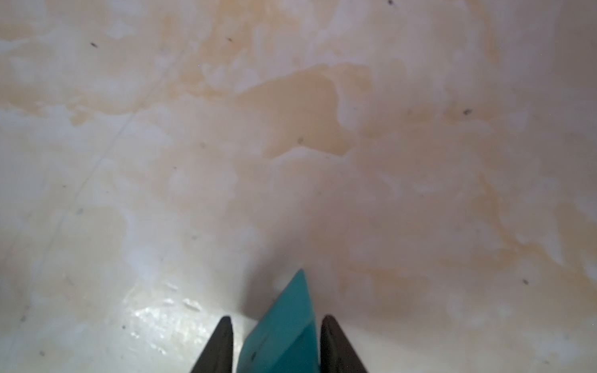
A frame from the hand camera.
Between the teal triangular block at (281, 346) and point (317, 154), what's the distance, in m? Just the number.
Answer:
0.060
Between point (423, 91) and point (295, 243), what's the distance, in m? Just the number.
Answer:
0.069
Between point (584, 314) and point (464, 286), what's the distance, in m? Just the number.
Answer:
0.048
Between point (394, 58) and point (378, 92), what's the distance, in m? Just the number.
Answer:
0.012
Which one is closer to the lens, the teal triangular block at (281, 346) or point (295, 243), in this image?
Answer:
teal triangular block at (281, 346)
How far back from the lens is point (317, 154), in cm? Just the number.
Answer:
10.0
